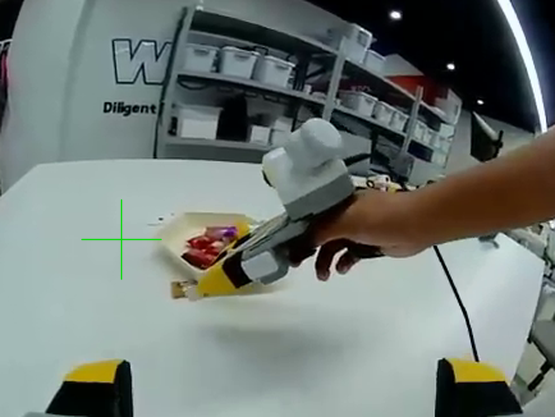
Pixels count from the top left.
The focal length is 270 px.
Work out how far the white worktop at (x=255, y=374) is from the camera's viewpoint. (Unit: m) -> It's 0.23 m away.
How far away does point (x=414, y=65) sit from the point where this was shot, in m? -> Point (x=414, y=65) sits about 3.73 m away.
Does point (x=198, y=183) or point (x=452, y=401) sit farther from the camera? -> Point (x=198, y=183) is the more distant one.
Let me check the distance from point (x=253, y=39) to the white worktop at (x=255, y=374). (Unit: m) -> It comes to 2.86 m.
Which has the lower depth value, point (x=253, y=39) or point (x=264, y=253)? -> Point (x=264, y=253) is closest.
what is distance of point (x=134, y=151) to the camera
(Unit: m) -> Depth: 2.36 m.
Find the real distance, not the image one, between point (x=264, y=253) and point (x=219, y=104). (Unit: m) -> 2.69 m or so.
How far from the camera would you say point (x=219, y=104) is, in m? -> Somewhere near 2.61 m.
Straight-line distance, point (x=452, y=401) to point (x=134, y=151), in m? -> Best guess: 2.80 m.
